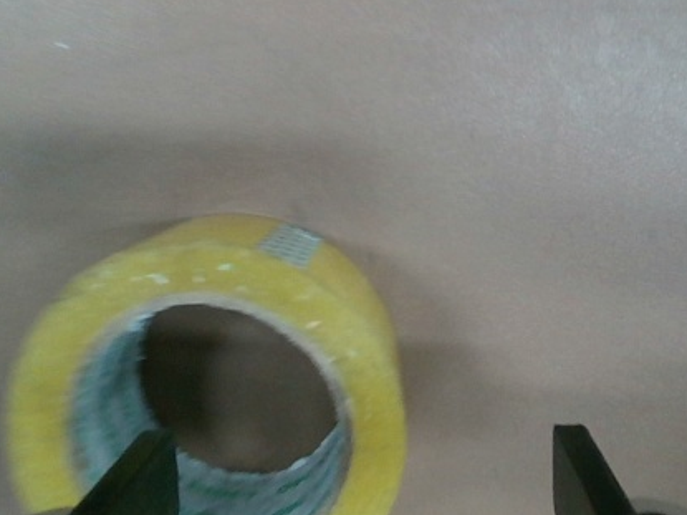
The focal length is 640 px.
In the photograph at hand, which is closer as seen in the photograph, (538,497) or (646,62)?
(646,62)

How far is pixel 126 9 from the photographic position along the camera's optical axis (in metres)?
0.194

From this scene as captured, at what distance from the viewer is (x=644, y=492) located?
0.217 meters

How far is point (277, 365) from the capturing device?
0.705 feet

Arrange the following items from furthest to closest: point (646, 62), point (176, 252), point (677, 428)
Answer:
point (677, 428), point (646, 62), point (176, 252)

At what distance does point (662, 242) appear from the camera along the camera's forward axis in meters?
0.199

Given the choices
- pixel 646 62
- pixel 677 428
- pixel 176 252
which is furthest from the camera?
pixel 677 428

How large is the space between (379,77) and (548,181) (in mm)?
63

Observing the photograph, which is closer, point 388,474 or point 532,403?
point 388,474

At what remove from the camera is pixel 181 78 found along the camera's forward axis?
7.77 inches

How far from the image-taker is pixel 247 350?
0.214 meters

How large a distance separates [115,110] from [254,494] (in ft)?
0.419

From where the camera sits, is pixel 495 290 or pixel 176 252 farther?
pixel 495 290

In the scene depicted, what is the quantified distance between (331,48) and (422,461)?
138 millimetres

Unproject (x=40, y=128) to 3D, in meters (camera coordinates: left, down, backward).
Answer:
(0.092, -0.040, -0.203)

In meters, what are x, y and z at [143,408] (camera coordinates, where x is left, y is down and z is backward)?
(0.064, 0.048, -0.217)

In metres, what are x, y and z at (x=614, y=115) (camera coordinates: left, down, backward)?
(-0.085, -0.045, -0.192)

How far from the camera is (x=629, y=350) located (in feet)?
0.680

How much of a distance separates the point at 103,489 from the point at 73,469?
0.175 ft

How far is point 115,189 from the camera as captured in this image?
206 mm

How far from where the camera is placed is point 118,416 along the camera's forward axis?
0.662 ft

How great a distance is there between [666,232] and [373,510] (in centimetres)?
12.4
